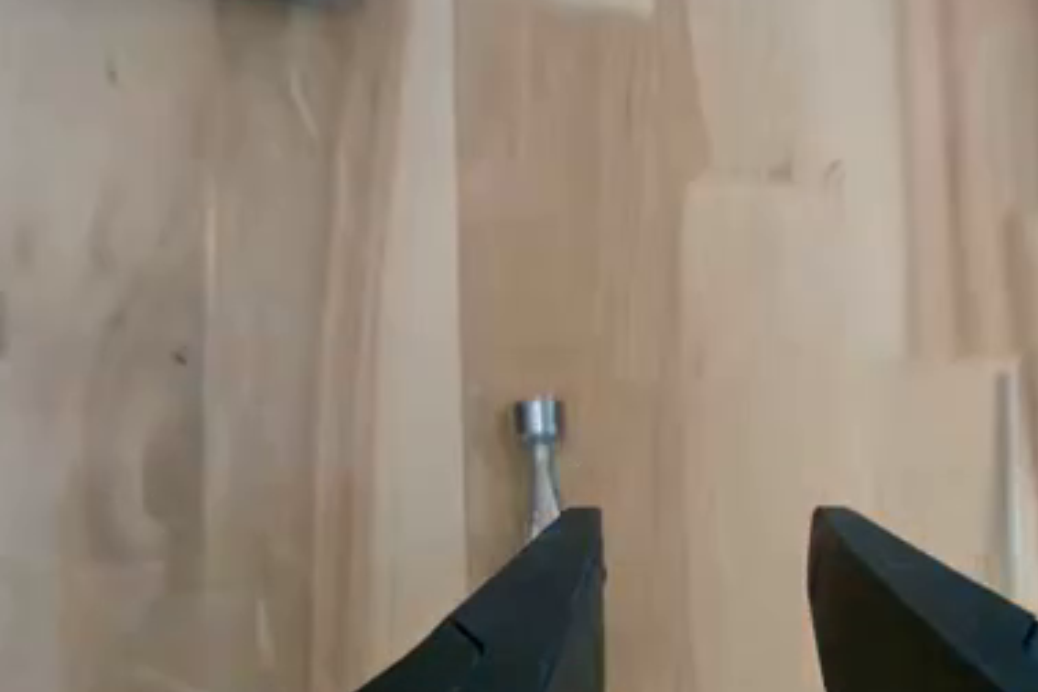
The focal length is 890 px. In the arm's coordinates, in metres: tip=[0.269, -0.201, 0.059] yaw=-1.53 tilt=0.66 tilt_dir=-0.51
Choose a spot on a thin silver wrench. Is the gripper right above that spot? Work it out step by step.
Thin silver wrench: at (539, 424)
Going straight down, the gripper lands at: (563, 564)
Error right in the picture ≈ -0.006 m
Error up in the picture ≈ 0.025 m
Picture right, in the arm's axes = (cos(yaw), sin(yaw)) = (cos(-1.53), sin(-1.53)) = (0.041, -0.999)
Picture up, in the arm's axes = (-sin(yaw), cos(yaw)) = (0.999, 0.041)
Move = error right * picture right + error up * picture up = -0.006 * (0.041, -0.999) + 0.025 * (0.999, 0.041) = (0.025, 0.007) m
Target = tip + move = (0.269, -0.201) + (0.025, 0.007) = (0.294, -0.194) m
Length of the move = sqrt(0.025^2 + 0.007^2) = 0.026 m
Lined up (within 0.02 m)? 0.026 >= 0.02, so no
